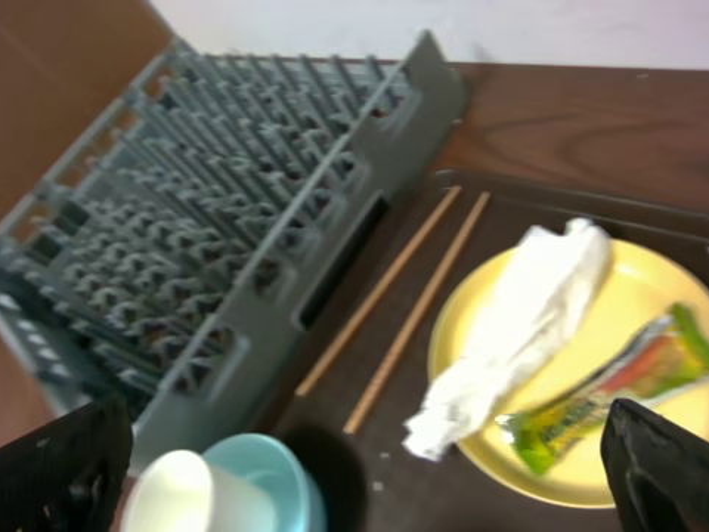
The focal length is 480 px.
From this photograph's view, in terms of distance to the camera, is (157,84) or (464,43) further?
(157,84)

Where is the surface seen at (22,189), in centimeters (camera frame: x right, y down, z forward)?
(-57.5, -13.2, 83.2)

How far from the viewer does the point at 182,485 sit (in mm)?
324

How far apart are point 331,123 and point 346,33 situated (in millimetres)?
155

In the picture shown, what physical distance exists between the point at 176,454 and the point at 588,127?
432 millimetres

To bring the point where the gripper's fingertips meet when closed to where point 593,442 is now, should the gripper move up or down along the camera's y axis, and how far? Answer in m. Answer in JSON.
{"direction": "down", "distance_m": 0.075}

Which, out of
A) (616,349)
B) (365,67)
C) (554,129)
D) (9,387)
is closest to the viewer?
(616,349)

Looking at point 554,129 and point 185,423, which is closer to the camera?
point 185,423

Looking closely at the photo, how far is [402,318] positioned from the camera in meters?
0.406

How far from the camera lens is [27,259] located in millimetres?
668

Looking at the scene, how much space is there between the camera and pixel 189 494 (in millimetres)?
320

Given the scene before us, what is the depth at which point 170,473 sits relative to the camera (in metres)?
0.328

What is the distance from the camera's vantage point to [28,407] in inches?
22.95

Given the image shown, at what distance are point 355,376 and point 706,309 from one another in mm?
250

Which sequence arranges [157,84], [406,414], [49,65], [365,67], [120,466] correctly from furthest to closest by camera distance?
[49,65]
[157,84]
[365,67]
[406,414]
[120,466]

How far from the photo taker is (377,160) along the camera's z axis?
0.444m

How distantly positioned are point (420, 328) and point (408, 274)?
5.6 cm

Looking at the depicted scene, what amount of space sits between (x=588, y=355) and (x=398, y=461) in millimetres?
152

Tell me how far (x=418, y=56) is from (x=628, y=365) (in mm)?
321

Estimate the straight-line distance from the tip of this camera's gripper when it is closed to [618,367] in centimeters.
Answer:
26.6

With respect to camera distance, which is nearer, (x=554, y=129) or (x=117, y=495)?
(x=117, y=495)

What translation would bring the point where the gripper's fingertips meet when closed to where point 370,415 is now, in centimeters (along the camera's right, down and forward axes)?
(1.1, 8.2, 27.8)

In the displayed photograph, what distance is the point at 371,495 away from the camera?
340mm

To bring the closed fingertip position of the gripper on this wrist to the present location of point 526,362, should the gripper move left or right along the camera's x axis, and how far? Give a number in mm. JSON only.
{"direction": "right", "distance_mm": 115}

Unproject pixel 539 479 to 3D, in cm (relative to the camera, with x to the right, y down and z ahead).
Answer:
(11.5, 13.2, 29.5)

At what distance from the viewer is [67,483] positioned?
0.078 m

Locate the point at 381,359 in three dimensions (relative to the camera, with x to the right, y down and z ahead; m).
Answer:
(0.023, 0.077, 0.394)
